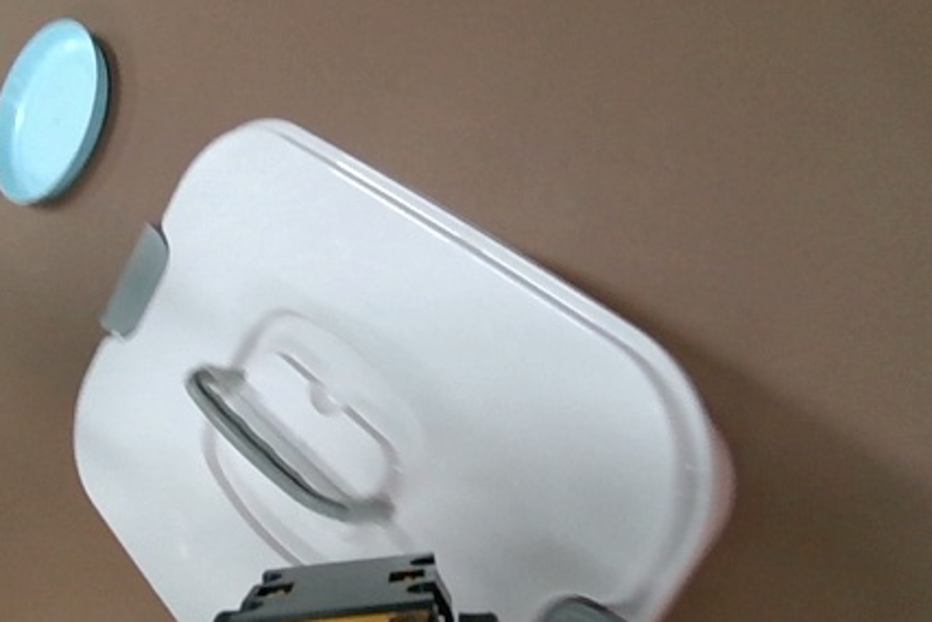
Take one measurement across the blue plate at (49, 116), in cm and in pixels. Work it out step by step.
Actual size ≈ 18.4 cm
Edges: (21, 201), (79, 25)
Size in the image = sqrt((79 - 21)^2 + (201 - 25)^2) = 185 px
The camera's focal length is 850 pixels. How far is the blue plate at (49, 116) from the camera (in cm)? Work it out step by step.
Distance = focal length * actual size / size in the image = 850 * 18.4 / 185 = 84.5 cm
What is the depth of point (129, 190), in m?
0.766
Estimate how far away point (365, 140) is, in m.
0.602
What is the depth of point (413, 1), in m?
0.595
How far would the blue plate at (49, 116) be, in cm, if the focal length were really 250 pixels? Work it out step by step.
Distance = focal length * actual size / size in the image = 250 * 18.4 / 185 = 24.9 cm
